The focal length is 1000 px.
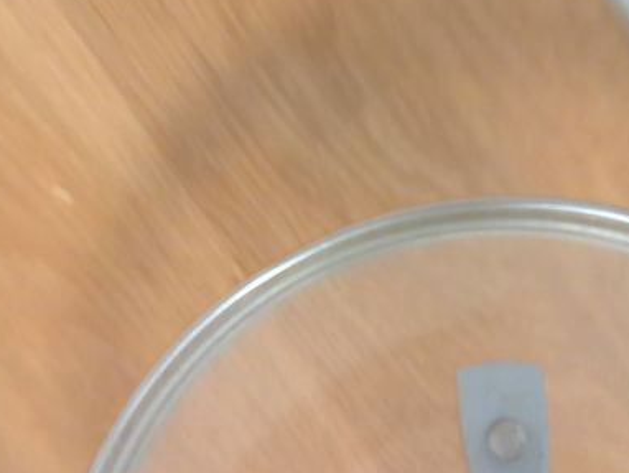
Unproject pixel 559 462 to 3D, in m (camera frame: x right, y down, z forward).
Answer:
(0.052, 0.048, 0.217)

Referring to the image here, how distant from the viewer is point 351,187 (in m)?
0.223

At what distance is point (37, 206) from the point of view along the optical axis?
0.220 m

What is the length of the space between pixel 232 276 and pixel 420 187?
0.152 ft

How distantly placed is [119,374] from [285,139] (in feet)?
0.209

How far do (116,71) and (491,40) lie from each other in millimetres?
84

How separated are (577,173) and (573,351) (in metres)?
0.039

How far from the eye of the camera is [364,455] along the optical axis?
0.215 meters

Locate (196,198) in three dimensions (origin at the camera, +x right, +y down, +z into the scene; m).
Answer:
(-0.026, -0.008, 0.223)

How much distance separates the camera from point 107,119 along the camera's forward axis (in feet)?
0.732

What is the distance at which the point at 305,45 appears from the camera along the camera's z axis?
223mm

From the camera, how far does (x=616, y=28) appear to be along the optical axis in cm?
22.1

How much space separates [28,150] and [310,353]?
0.252 feet

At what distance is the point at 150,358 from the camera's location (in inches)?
8.70

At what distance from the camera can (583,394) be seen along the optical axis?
0.216 meters

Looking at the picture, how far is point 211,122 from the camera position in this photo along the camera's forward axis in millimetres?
223

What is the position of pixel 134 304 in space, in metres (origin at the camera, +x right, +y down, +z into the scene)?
(-0.040, 0.015, 0.221)

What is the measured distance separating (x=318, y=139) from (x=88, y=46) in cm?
5.6
